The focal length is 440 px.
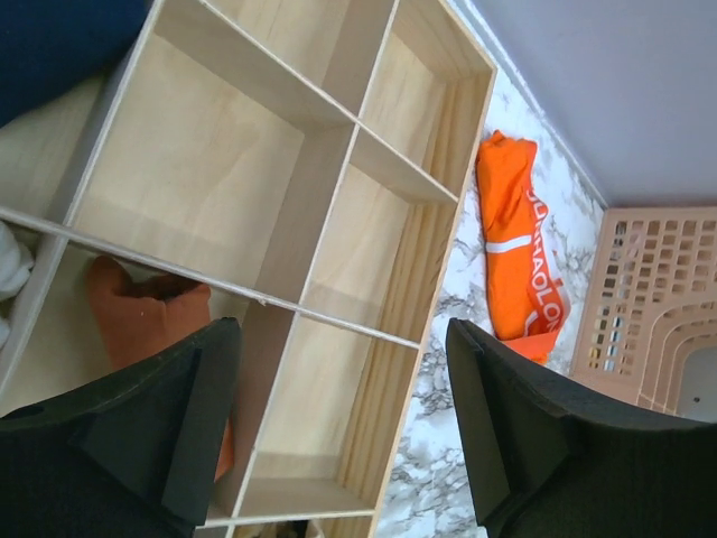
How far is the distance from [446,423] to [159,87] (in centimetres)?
36.0

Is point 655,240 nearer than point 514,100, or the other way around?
point 514,100

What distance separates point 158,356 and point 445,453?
0.376 meters

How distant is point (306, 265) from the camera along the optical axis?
0.233 metres

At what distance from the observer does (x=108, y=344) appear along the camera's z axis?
0.180 metres

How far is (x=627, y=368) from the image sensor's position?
1.880 ft

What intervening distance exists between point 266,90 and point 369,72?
6.0cm

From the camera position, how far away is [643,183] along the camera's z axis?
58.6 cm

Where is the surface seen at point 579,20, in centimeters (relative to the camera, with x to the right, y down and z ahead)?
(18.5, -21.5, 36.9)

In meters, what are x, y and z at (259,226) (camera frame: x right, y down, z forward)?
(-0.061, -0.028, 0.259)

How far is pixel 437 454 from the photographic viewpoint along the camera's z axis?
16.32 inches

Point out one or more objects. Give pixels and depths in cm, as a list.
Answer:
- rust-brown underwear [143, 319]: 17.6 cm

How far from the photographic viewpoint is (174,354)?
0.349 ft

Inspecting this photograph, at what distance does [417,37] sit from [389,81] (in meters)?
0.037

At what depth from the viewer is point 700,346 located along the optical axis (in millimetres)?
742

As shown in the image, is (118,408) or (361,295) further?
(361,295)

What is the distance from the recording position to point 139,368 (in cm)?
9.7

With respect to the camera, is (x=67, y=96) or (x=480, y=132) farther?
(x=480, y=132)
